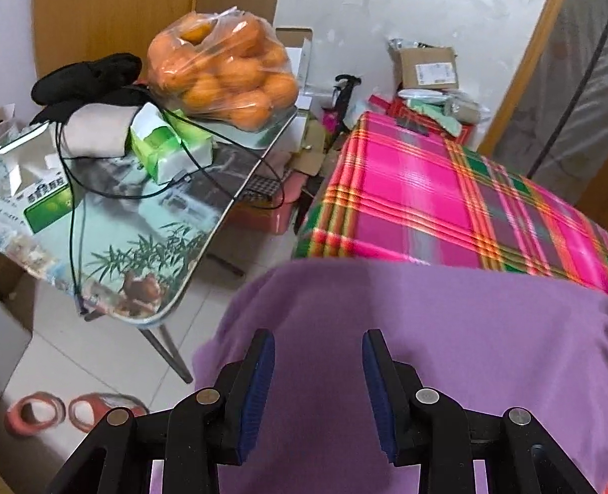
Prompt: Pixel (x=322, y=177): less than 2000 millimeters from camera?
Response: yes

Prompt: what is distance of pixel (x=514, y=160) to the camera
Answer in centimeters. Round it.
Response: The depth is 132 centimeters.

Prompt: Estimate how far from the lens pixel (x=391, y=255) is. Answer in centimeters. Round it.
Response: Close to 22 centimeters.

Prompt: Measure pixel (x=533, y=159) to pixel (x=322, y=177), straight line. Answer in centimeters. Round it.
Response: 117 centimeters or so.

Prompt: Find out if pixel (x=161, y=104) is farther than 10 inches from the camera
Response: yes

